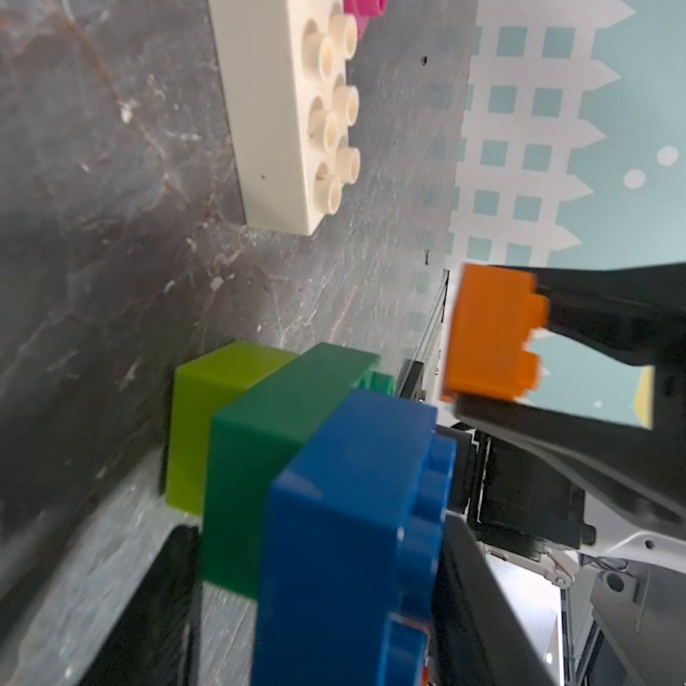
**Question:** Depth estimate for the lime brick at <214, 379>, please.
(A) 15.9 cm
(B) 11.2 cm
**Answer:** B

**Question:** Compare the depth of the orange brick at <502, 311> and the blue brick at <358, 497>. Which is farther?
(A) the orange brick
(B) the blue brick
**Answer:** A

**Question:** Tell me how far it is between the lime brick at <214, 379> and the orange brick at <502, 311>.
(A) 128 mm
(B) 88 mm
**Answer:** B

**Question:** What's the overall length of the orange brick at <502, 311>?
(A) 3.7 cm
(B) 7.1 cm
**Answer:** A

